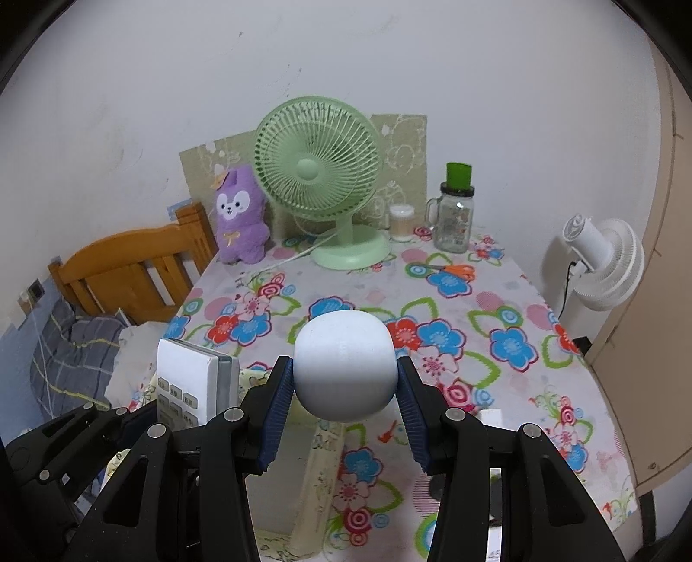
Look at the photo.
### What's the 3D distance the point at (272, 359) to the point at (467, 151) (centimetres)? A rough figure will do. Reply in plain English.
In the real scene, the point at (272, 359) and the point at (467, 151) are separated by 61 cm, point to point.

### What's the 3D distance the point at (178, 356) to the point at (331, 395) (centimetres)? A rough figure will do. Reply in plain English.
In the real scene, the point at (178, 356) and the point at (331, 395) are separated by 7 cm, point to point.

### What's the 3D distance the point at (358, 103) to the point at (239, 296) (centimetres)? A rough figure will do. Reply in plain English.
In the real scene, the point at (358, 103) and the point at (239, 296) are separated by 47 cm, point to point.

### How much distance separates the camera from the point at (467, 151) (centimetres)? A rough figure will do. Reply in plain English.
In this image, the depth of the point at (467, 151) is roughly 52 cm.

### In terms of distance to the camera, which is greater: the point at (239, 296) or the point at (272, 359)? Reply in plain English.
In this photo, of the point at (239, 296) and the point at (272, 359), the more distant one is the point at (239, 296).

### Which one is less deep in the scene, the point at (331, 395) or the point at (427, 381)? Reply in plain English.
Comparing how far the point at (331, 395) and the point at (427, 381) are from the camera, the nearer is the point at (331, 395).

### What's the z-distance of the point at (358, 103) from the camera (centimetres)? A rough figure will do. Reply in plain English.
From where the picture was taken, the point at (358, 103) is about 46 cm away.

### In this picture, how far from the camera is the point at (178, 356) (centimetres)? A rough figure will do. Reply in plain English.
Relative to the camera, the point at (178, 356) sits at a depth of 10 cm.

